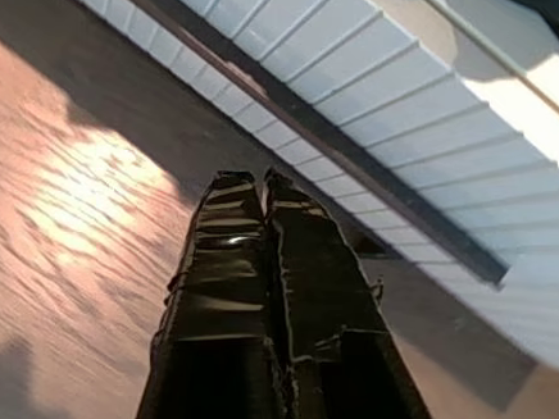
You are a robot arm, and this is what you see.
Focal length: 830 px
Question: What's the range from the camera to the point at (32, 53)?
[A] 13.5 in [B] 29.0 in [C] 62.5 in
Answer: [B] 29.0 in

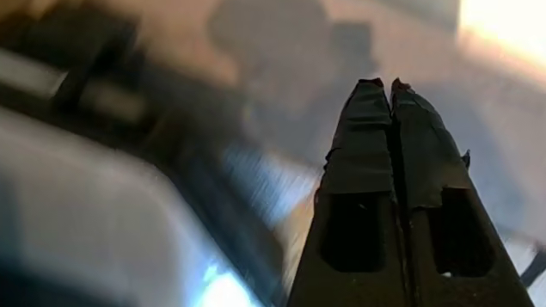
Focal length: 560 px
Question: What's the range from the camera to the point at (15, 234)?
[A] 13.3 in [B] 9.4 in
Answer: [A] 13.3 in

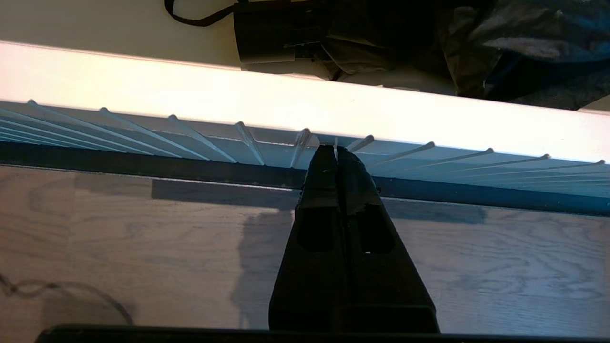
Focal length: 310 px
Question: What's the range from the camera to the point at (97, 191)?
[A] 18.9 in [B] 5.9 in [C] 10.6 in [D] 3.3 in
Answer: [A] 18.9 in

